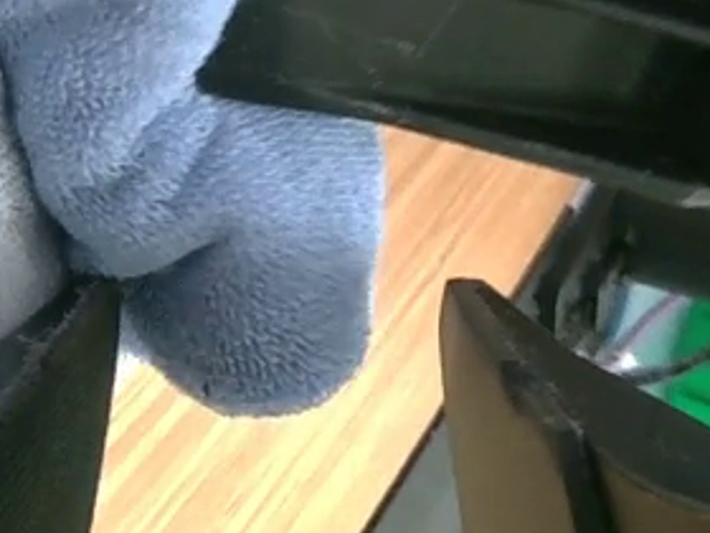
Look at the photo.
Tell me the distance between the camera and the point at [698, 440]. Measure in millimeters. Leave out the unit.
87
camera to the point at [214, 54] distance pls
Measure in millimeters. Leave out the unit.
130
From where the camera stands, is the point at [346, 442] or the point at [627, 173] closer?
point at [627, 173]
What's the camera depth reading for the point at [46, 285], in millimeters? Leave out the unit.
144
